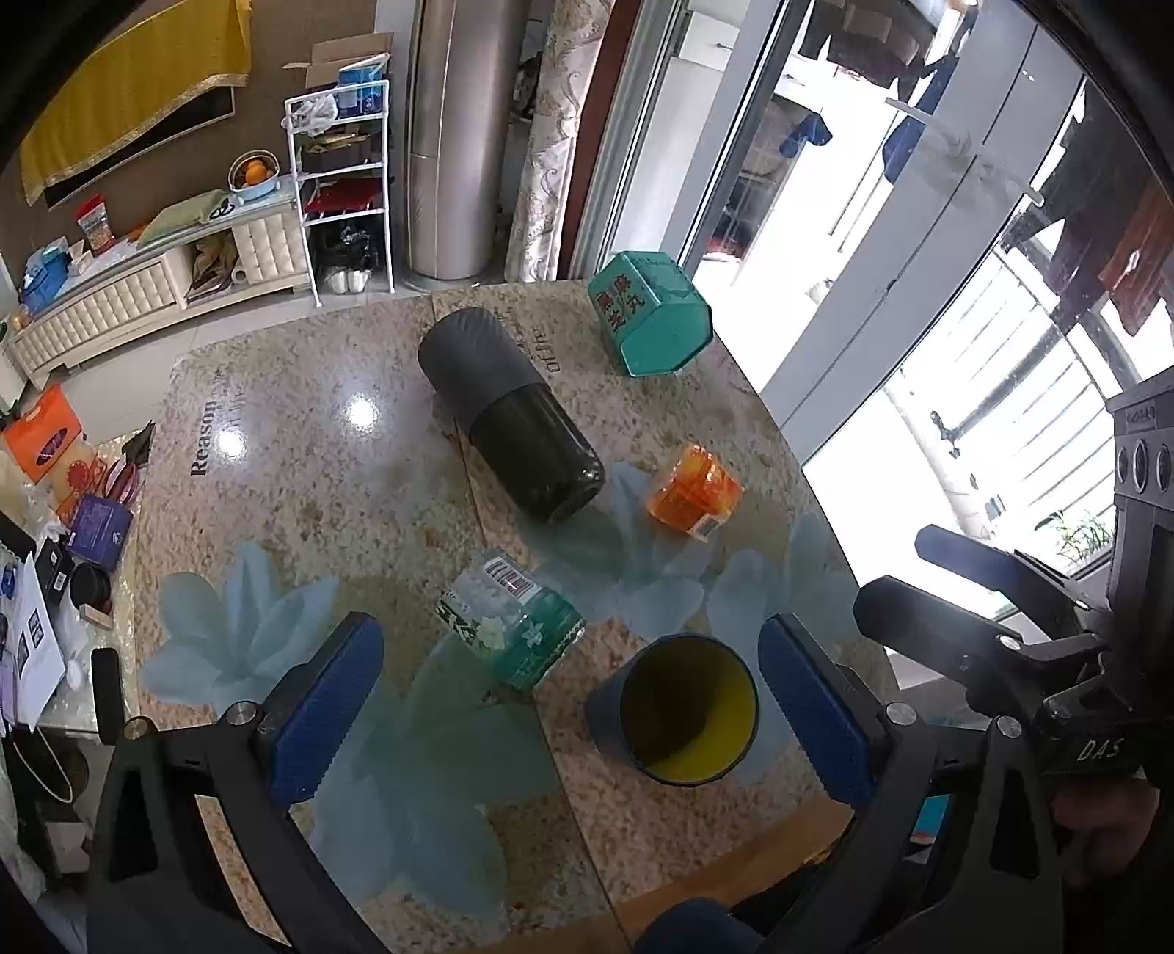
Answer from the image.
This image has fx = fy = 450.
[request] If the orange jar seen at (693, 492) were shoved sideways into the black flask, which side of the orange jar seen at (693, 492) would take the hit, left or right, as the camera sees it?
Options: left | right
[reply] left
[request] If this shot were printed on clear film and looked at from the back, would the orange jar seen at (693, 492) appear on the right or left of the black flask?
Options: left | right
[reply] left
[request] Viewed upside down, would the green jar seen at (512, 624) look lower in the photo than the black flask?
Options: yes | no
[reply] no
